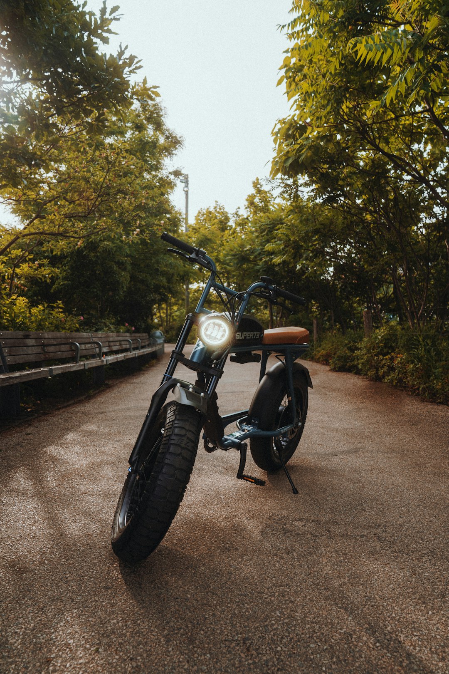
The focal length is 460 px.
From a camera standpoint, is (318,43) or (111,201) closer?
(318,43)

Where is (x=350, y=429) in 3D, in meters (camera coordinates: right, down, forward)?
(1.46, 1.06, 5.32)

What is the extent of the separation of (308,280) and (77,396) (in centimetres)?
1152

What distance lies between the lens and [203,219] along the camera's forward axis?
4059 centimetres

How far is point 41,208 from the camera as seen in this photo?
9.06 m

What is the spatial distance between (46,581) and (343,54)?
585cm

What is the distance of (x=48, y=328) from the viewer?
7496 mm

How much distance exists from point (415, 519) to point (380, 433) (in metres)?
2.31

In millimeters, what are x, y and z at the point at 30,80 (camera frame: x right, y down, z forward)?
(-2339, -3102, 5570)

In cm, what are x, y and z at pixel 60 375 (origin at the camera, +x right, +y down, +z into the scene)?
(-272, 64, 762)

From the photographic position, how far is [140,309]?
20047 millimetres

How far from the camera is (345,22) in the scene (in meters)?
5.16

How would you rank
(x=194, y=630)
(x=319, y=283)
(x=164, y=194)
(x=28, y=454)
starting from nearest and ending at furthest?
(x=194, y=630)
(x=28, y=454)
(x=319, y=283)
(x=164, y=194)

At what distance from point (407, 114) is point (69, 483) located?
6606mm

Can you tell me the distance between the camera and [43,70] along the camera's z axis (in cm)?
534

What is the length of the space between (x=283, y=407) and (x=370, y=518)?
1.05 metres

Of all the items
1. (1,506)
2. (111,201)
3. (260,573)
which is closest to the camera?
(260,573)

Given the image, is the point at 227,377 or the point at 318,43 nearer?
the point at 318,43

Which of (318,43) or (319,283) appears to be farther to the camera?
(319,283)

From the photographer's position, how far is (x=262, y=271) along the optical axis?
18438mm

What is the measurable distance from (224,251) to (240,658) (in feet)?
63.7

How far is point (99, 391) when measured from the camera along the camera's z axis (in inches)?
318

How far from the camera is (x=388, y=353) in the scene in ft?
30.5
